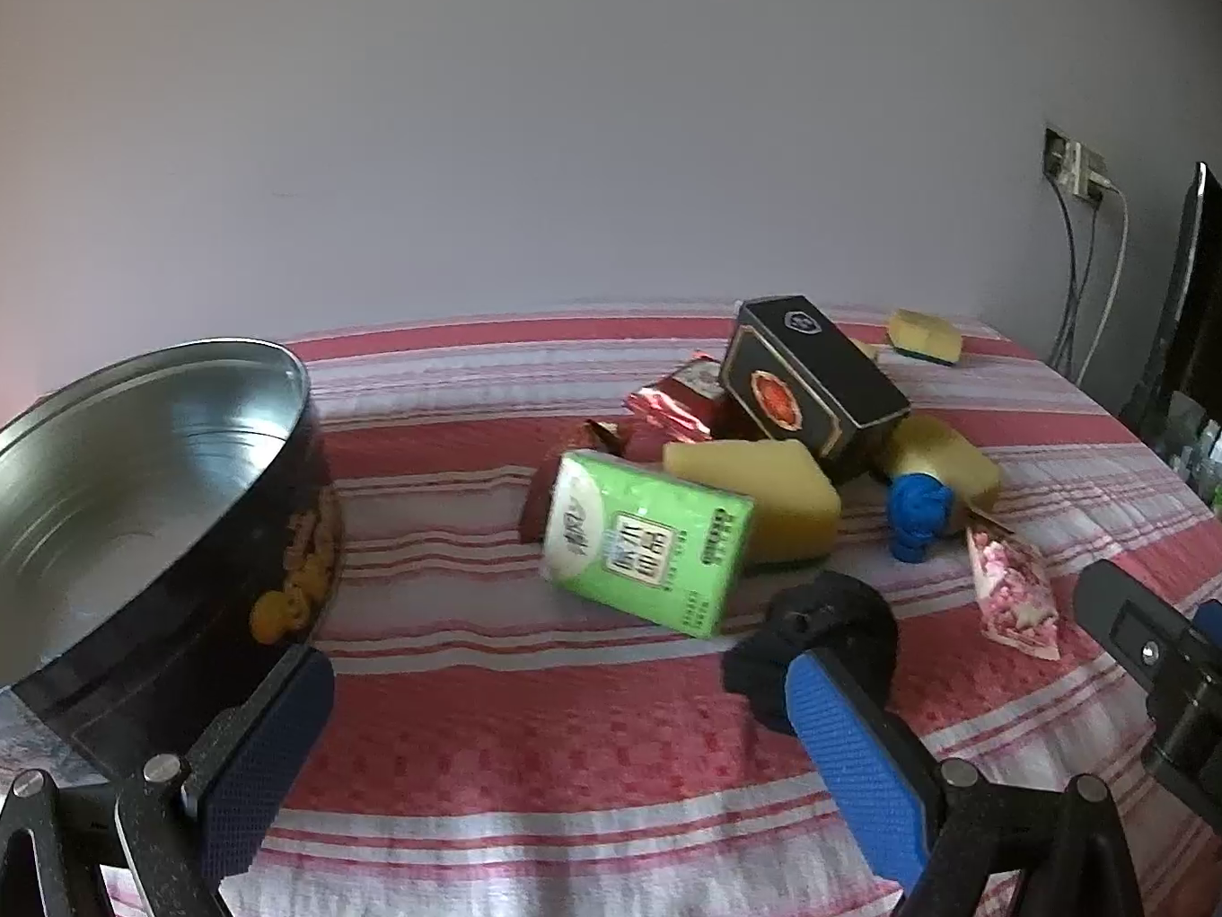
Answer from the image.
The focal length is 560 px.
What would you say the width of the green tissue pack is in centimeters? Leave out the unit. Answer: 7.0
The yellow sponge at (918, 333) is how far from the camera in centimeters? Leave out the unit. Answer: 42.2
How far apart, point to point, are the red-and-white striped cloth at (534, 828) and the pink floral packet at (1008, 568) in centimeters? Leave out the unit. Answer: 22.0
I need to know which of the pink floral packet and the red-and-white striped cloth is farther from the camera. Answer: pink floral packet
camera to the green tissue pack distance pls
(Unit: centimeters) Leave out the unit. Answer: 18.8
